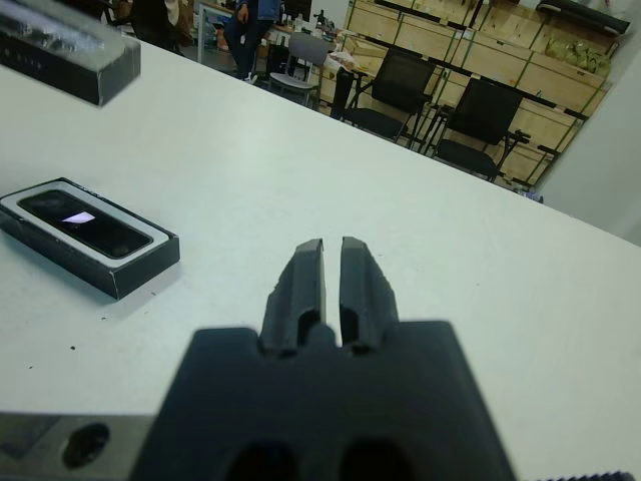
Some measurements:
viewer distance to the surface at (603, 186):
2.7 m
straight-line distance the person at (251, 24) to the surface at (555, 151):
3.7 m
